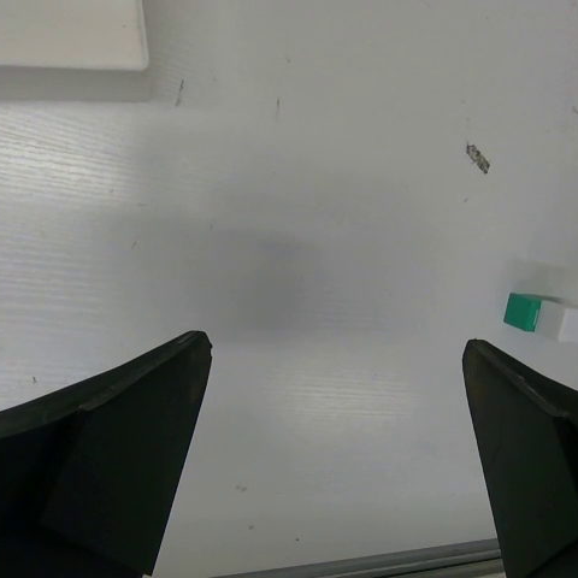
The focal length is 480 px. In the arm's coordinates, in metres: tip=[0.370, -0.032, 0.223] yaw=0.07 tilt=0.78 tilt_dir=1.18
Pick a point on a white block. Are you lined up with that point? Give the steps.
White block: at (562, 322)
Going straight down, the gripper lands at: (226, 262)
Error right in the image ~ 0.270 m
Error up in the image ~ -0.056 m
Image right, in the arm's axes = (cos(yaw), sin(yaw)) = (cos(0.07), sin(0.07)) = (0.998, 0.070)
Image up, in the arm's axes = (-sin(yaw), cos(yaw)) = (-0.070, 0.998)
Move = error right * image right + error up * image up = 0.270 * (0.998, 0.070) + (-0.056) * (-0.070, 0.998) = (0.273, -0.037) m
Goal = tip + move = (0.370, -0.032) + (0.273, -0.037) = (0.643, -0.069) m
Distance to move = sqrt(0.273**2 + (-0.037)**2) = 0.275 m
Lined up (within 0.02 m)? 0.275 >= 0.02, so no
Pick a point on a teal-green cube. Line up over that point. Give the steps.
Teal-green cube: at (523, 310)
Going straight down, the gripper lands at: (226, 262)
Error right in the image ~ 0.261 m
Error up in the image ~ -0.053 m
Image right, in the arm's axes = (cos(yaw), sin(yaw)) = (cos(0.07), sin(0.07)) = (0.998, 0.070)
Image up, in the arm's axes = (-sin(yaw), cos(yaw)) = (-0.070, 0.998)
Move = error right * image right + error up * image up = 0.261 * (0.998, 0.070) + (-0.053) * (-0.070, 0.998) = (0.264, -0.035) m
Goal = tip + move = (0.370, -0.032) + (0.264, -0.035) = (0.634, -0.067) m
Distance to move = sqrt(0.264**2 + (-0.035)**2) = 0.266 m
Lined up before moving (within 0.02 m)? 0.266 >= 0.02, so no
